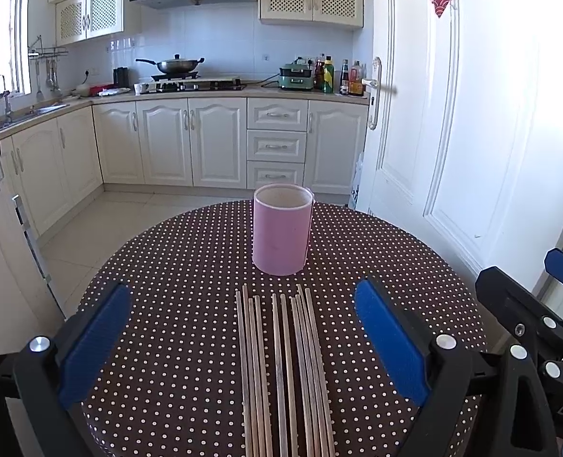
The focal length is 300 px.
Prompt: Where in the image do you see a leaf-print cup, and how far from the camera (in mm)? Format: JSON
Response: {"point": null, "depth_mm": null}

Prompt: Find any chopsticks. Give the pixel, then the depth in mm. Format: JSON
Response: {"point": [284, 389], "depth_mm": 257}

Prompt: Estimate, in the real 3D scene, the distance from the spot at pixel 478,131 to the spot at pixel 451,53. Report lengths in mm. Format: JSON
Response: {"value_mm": 179}

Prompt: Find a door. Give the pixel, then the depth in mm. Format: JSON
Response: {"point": [481, 120], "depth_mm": 438}

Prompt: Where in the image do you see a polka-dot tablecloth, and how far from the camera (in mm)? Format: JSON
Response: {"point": [169, 384], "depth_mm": 244}

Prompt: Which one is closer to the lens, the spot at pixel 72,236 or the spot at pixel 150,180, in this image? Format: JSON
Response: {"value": "spot at pixel 72,236"}

